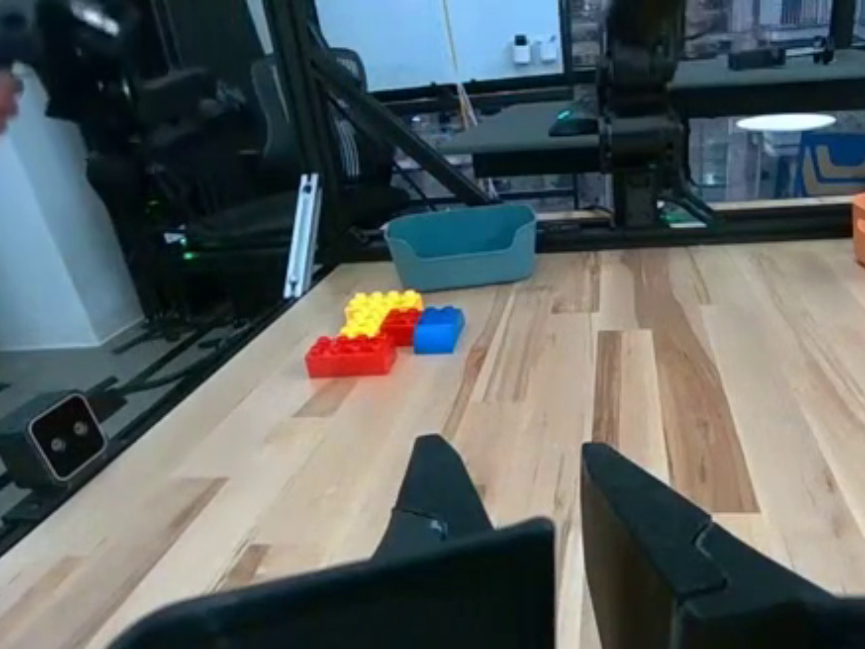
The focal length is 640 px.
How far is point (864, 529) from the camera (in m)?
0.309
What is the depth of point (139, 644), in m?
0.037
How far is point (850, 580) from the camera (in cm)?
28.1
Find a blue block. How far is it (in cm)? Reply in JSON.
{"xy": [440, 327], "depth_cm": 52.5}
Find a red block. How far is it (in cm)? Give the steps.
Pixel: (343, 357)
Edges: (305, 358), (394, 355)
Apparent size = sqrt((394 - 305)^2 + (358 - 355)^2) = 89 px
True size ≈ 6.9 cm
Distance = focal length * true size / apparent size = 640 * 6.9 / 89 = 49.6 cm
